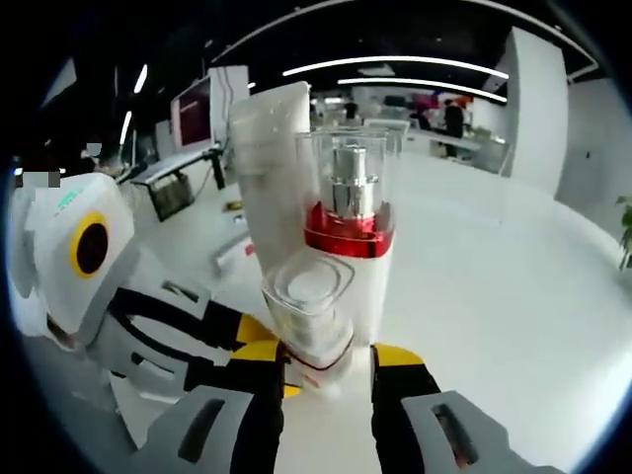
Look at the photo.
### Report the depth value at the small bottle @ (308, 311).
About 6.7 centimetres

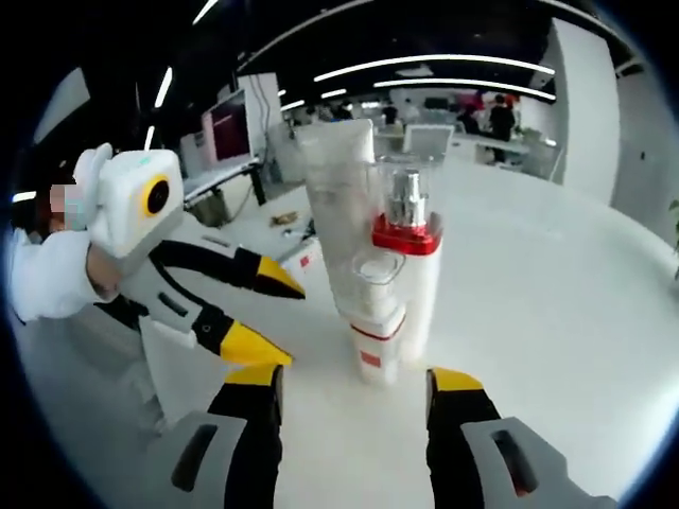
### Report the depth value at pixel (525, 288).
About 22.8 centimetres

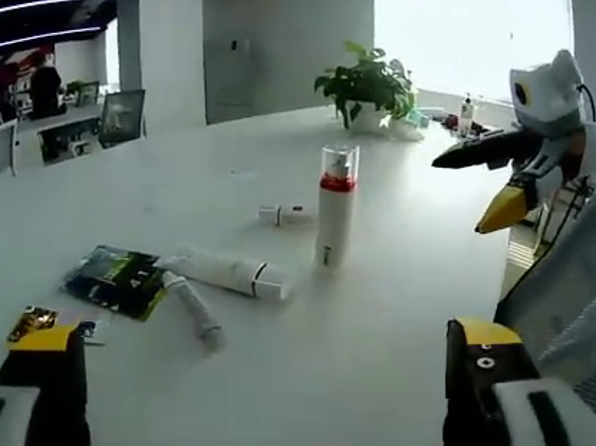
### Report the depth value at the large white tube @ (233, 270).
About 35.3 centimetres

